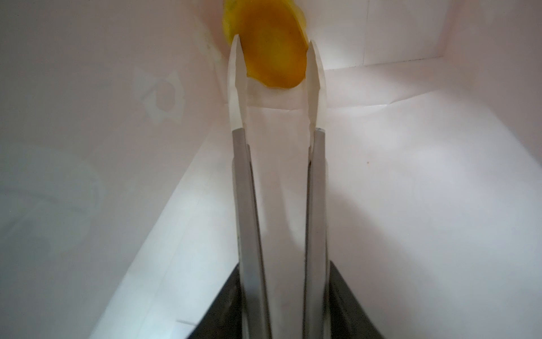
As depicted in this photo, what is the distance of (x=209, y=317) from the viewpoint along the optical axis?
61 millimetres

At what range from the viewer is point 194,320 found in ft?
0.529

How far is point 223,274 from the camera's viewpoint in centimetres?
17.6

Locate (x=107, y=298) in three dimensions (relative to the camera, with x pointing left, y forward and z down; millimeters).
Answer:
(157, 169, 112)

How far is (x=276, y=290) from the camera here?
0.172m

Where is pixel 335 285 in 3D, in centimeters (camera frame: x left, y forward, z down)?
(-2.0, 7.2, 4.3)

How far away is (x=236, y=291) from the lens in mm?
75

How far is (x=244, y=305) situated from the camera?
7.2 cm

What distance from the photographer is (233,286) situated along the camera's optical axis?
75mm

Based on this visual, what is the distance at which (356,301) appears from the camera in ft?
0.215

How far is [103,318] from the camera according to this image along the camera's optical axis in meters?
0.163
